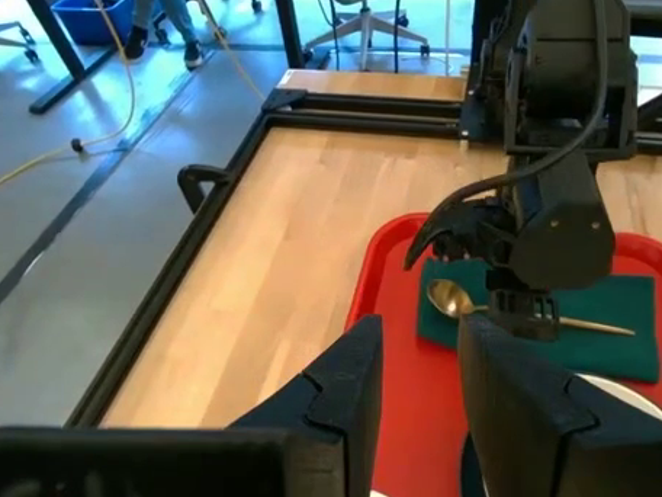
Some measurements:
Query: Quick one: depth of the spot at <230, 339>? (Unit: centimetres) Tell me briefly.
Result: Depth: 52 cm.
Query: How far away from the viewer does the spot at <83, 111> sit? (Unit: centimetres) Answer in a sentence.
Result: It's 261 cm away.
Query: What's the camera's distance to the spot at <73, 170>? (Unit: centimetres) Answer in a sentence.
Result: The spot at <73, 170> sits about 226 cm away.
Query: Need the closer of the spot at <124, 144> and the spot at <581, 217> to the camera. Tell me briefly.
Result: Looks like the spot at <581, 217>.
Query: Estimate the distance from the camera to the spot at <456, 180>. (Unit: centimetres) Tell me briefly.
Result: Roughly 64 cm.
